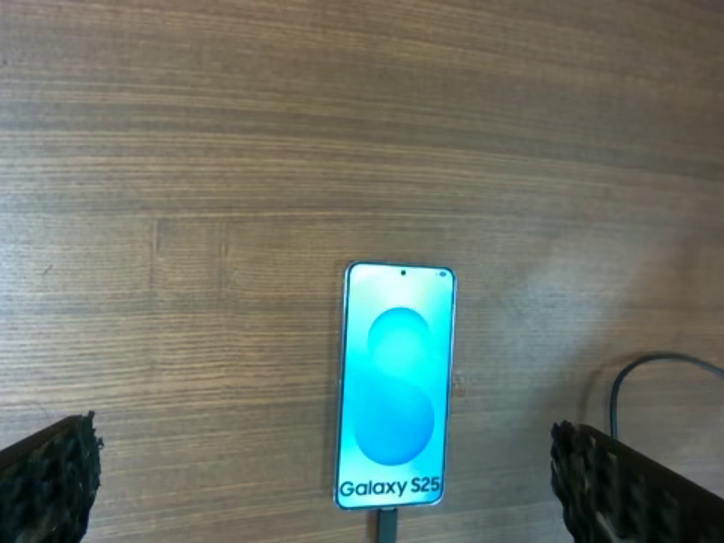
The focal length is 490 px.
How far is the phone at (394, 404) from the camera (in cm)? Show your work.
Physical span ≈ 14.4 cm
Edge pixels: (390, 506), (401, 265)
Span in pixels = sqrt((401 - 390)^2 + (506 - 265)^2) = 241 px
Distance from the camera = focal length * physical span / span in pixels = 490 * 14.4 / 241 = 29.3 cm
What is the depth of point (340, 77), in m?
0.294
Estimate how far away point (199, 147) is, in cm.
27.1
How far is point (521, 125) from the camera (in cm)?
32.8
